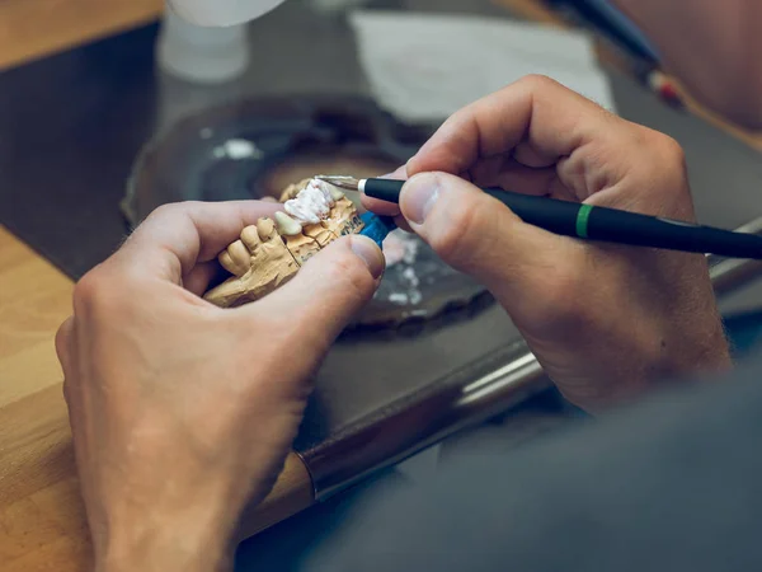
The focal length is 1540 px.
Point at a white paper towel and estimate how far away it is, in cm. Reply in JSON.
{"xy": [465, 61], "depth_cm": 110.3}
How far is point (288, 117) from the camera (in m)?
0.998
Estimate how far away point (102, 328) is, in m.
0.707
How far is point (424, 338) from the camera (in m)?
0.862
